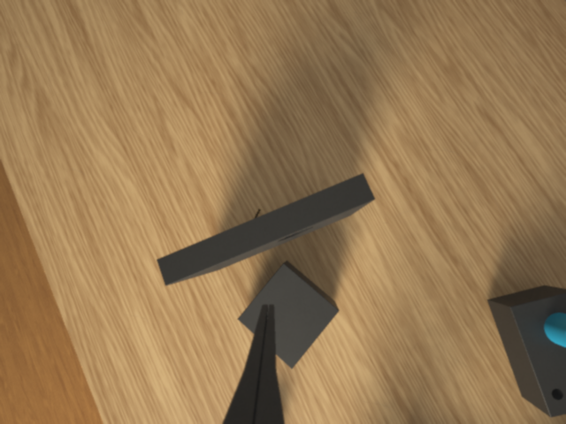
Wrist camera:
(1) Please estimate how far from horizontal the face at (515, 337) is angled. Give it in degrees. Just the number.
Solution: 90
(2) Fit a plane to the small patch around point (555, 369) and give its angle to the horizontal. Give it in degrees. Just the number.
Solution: 0
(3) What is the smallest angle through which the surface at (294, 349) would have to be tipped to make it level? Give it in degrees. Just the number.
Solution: 0
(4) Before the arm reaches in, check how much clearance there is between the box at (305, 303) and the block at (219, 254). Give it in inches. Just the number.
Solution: 1.0
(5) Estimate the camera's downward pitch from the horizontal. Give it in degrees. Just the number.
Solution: 82
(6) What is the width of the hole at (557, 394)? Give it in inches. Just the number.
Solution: 0.5
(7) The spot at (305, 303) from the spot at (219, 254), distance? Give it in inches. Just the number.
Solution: 5.6
